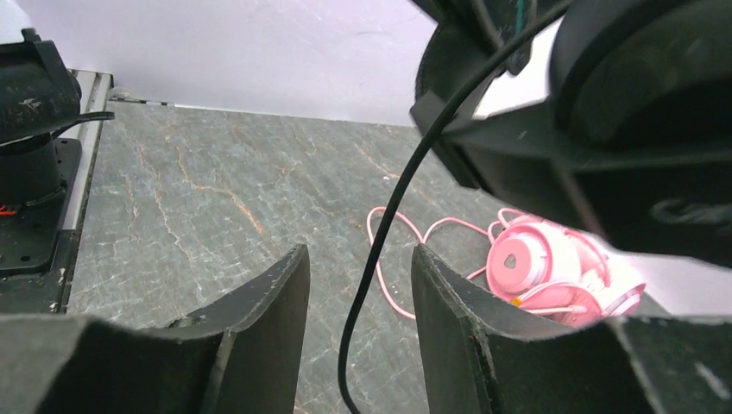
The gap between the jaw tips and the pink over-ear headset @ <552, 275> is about 29.8 centimeters.
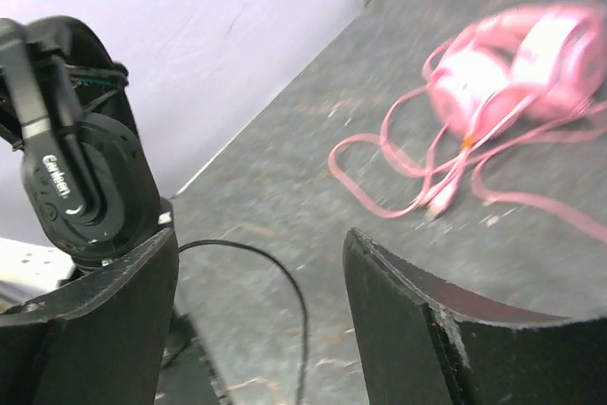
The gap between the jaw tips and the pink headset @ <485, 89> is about 34.7 centimeters.
